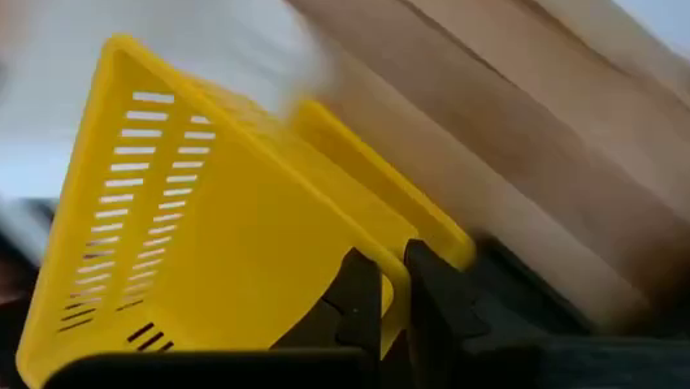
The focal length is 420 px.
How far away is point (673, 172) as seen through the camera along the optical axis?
0.222 m

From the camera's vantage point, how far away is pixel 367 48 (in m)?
0.255

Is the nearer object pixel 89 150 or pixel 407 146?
pixel 89 150

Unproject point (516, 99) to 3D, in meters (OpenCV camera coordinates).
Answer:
(0.098, -0.054, 0.238)

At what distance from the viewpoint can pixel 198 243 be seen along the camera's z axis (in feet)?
0.607

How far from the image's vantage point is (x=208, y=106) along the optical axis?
11.5 cm

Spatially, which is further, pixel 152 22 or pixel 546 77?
pixel 152 22

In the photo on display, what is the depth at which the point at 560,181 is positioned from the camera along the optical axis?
0.239m

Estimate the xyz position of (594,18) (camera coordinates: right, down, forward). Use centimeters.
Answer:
(13.3, -9.3, 22.0)

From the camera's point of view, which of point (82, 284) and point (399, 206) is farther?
point (399, 206)

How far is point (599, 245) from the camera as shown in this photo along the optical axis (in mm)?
239

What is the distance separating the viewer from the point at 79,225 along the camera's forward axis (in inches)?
5.88

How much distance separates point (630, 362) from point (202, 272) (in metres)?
0.176

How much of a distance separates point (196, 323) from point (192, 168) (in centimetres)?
7.0

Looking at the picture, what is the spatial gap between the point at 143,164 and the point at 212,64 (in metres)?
0.147

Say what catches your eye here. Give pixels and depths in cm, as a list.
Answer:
- yellow basket [212, 267]: 18.4 cm

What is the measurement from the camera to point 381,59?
0.254m
